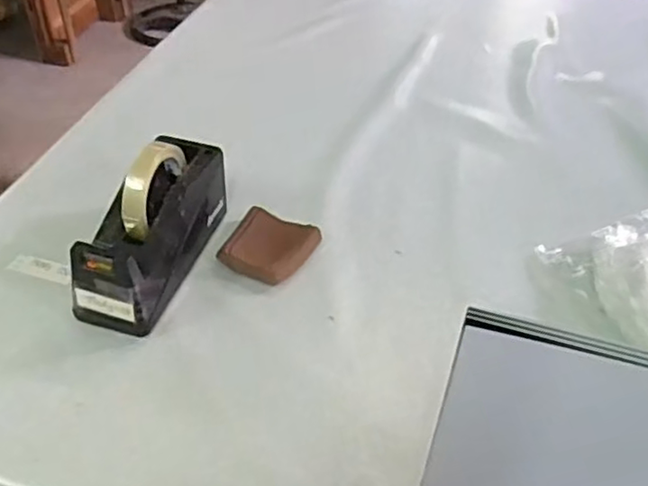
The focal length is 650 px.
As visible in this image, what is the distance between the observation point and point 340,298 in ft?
2.178

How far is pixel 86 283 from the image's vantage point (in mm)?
581

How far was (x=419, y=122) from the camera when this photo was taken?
91.1cm

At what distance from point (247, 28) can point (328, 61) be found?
0.174 m

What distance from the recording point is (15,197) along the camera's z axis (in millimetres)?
752

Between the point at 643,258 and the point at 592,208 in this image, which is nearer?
the point at 643,258

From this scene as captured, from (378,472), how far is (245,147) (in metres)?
0.521

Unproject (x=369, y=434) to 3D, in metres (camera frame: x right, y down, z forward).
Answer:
(0.038, 0.160, 0.546)

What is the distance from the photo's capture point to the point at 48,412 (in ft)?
1.794

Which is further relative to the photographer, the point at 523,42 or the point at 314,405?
the point at 523,42

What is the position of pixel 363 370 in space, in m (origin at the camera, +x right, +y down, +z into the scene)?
(0.036, 0.117, 0.599)

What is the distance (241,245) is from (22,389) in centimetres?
24.6

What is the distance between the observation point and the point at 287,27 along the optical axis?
121.6 cm

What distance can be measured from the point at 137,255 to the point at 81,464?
0.179m

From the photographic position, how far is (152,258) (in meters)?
0.596

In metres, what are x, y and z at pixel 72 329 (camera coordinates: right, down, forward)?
(-0.241, 0.083, 0.616)

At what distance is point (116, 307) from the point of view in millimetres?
587

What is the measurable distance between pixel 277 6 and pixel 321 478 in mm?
992

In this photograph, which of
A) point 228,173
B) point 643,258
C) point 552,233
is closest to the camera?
point 643,258

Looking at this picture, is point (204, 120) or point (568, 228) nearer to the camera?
point (568, 228)

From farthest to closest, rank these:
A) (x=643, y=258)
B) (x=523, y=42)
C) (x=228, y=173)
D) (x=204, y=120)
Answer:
(x=523, y=42) → (x=204, y=120) → (x=228, y=173) → (x=643, y=258)

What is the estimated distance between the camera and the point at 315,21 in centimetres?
124.0

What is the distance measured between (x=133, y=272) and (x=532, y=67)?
2.738ft
